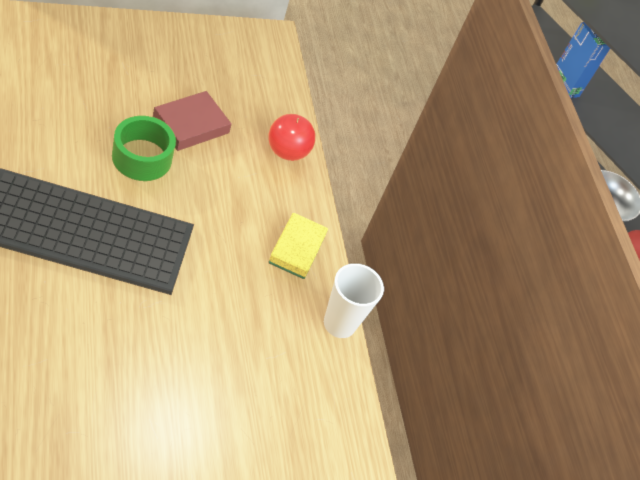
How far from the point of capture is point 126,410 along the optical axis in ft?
4.263

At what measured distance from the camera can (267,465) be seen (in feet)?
4.273

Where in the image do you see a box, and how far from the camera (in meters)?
(193, 119), 1.601 meters

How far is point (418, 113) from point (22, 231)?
65.25 inches

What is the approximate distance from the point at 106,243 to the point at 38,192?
13.4 centimetres

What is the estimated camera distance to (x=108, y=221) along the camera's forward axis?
145.4cm

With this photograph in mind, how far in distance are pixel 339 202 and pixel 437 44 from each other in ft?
2.544

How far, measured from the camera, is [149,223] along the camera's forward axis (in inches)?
57.89

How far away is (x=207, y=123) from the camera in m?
1.603

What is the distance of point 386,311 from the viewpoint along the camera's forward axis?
92.24 inches

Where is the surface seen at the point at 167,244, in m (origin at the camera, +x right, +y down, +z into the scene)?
(-0.228, 0.007, 1.456)

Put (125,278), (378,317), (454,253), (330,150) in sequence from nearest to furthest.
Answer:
(125,278) → (454,253) → (378,317) → (330,150)

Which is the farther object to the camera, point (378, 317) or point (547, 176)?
point (378, 317)

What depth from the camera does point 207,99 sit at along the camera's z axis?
1.635 metres

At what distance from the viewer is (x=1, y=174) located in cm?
145.7

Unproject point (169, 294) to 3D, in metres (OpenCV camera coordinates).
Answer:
(-0.219, 0.079, 1.418)

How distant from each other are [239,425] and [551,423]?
0.573 metres

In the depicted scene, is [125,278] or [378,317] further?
[378,317]
